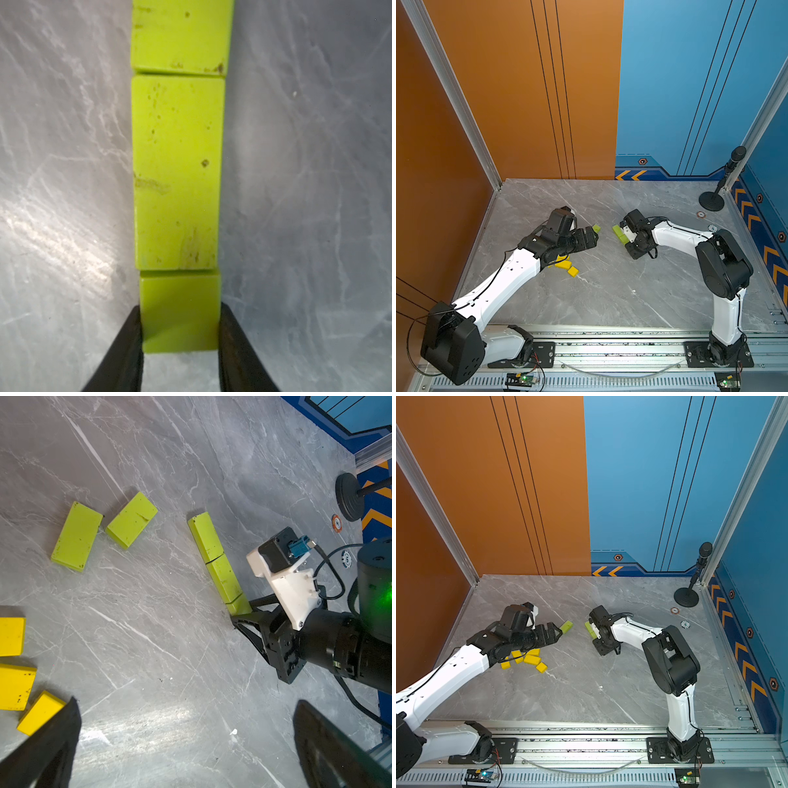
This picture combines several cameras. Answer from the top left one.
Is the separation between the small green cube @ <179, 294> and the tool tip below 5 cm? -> Yes
